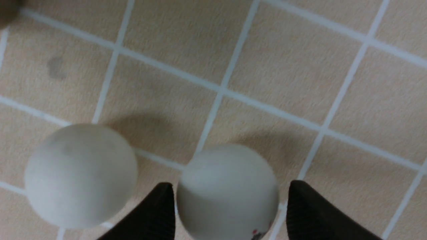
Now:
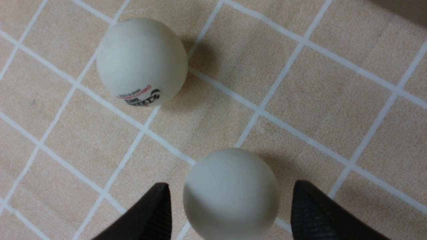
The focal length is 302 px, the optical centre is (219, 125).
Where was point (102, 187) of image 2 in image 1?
out of view
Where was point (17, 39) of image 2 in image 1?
out of view
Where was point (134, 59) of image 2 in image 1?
out of view
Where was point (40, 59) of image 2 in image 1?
out of view
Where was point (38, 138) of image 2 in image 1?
out of view
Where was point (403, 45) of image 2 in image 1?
out of view
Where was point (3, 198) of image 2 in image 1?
out of view
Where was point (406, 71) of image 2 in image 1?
out of view
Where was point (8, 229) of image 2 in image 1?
out of view
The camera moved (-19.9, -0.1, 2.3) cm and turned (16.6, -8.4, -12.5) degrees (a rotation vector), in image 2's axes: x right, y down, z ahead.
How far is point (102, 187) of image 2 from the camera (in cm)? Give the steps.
Match in image 1: out of view, so can't triangulate
Estimated depth ≈ 16.0 cm
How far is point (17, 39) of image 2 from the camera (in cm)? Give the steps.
Match in image 1: out of view, so can't triangulate
Estimated depth ≈ 18.2 cm
